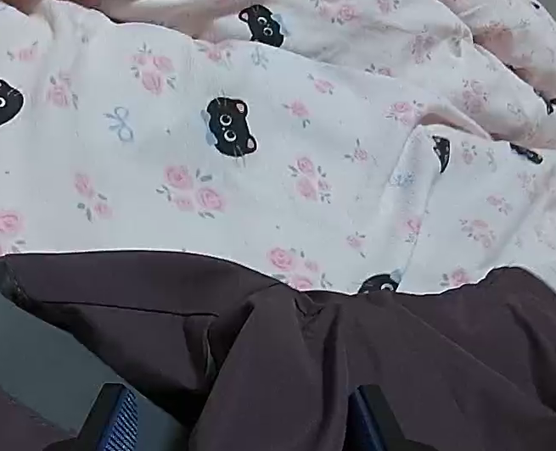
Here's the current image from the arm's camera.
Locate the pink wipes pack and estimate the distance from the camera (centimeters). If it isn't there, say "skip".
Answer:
skip
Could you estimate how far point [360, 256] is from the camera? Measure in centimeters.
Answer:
26.7
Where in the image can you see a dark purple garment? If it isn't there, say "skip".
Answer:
[403, 372]
